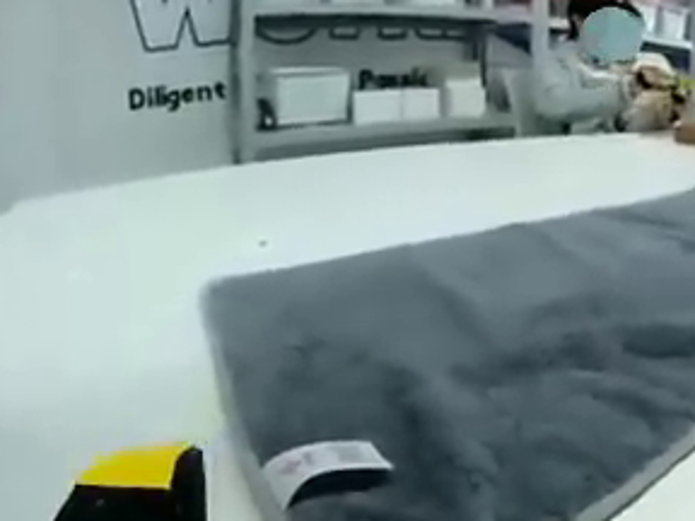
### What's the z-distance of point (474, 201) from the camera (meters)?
0.643m

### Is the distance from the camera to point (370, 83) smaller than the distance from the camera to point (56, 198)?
no

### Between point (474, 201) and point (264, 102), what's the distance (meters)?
2.008m

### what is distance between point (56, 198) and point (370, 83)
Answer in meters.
2.235m

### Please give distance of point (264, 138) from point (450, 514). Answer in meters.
2.184m

